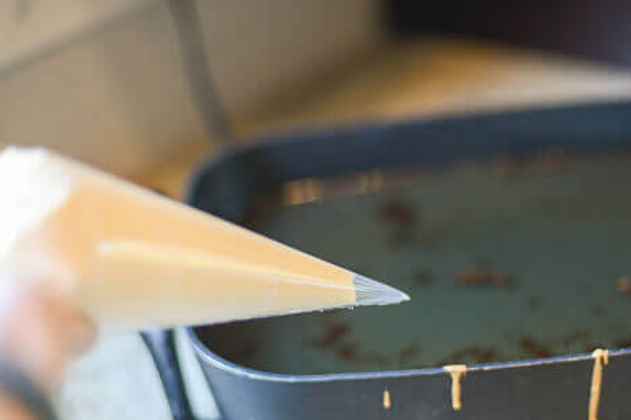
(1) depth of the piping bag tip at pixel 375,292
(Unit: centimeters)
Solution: roughly 47 cm
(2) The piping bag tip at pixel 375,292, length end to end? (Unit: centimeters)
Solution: roughly 2 cm
